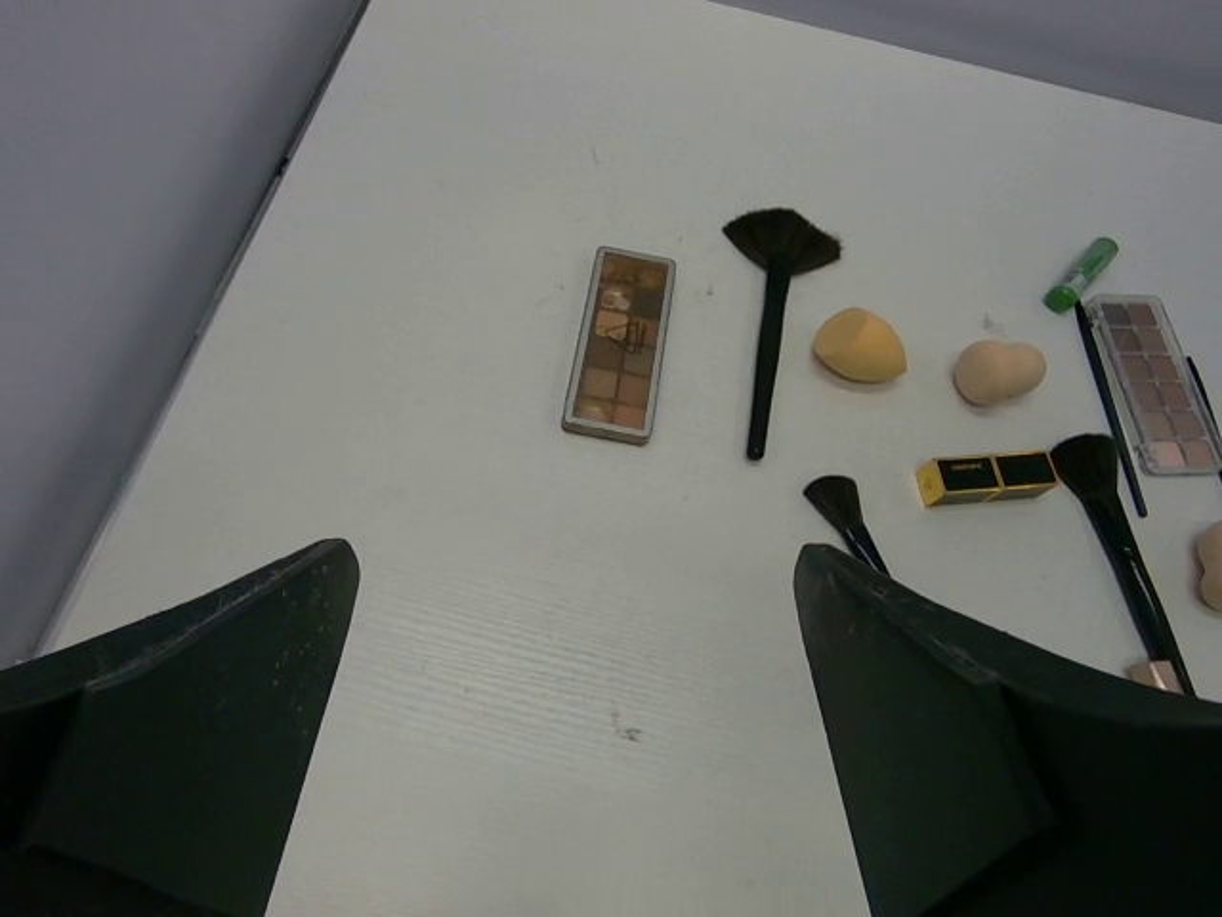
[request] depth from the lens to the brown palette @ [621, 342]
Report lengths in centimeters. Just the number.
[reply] 44.9
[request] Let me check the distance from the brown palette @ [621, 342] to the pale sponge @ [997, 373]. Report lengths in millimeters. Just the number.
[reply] 223
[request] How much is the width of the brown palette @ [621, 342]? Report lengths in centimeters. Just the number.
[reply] 4.9
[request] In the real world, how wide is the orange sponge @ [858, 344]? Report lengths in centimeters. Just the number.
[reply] 5.2
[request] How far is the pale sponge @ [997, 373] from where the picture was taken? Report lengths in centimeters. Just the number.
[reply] 43.7
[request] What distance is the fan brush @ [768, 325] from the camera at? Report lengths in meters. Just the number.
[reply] 0.460
